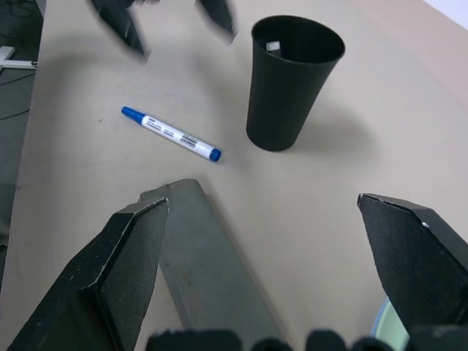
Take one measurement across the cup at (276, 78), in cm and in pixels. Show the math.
True size ≈ 12.2 cm
Edges: (247, 132), (309, 20)
Size in pixels = √((309 − 247)² + (132 − 20)²) = 128 px
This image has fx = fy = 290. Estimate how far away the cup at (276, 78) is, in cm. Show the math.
Depth = focal length × true size / size in pixels = 290 × 12.2 / 128 = 27.6 cm
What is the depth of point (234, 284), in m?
0.207
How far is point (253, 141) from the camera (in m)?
0.316
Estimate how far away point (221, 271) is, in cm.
21.1
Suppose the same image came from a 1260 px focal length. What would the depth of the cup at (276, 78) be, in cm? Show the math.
Depth = focal length × true size / size in pixels = 1260 × 12.2 / 128 = 120.1 cm
